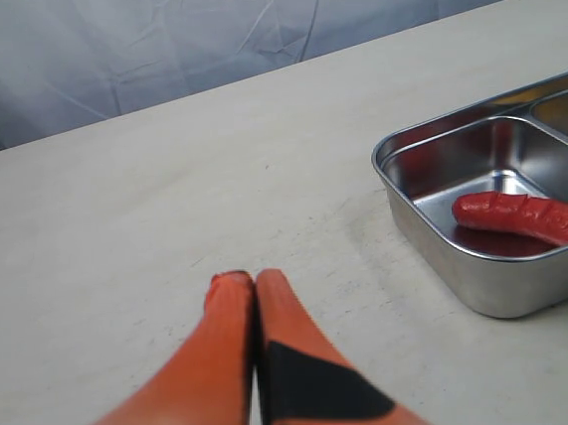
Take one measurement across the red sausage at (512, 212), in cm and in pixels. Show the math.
Physical span ≈ 2.6 cm
Opposite edges: (508, 231), (516, 194)
Span in pixels = √((516 − 508)² + (231 − 194)²) = 38 px
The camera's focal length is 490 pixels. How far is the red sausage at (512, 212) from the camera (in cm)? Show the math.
Depth = focal length × physical span ÷ span in pixels = 490 × 2.6 ÷ 38 = 33.5 cm
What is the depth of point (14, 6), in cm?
64.9
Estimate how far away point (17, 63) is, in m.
0.691
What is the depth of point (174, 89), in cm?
75.2
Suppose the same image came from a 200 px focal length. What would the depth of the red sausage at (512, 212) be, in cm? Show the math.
Depth = focal length × physical span ÷ span in pixels = 200 × 2.6 ÷ 38 = 13.7 cm
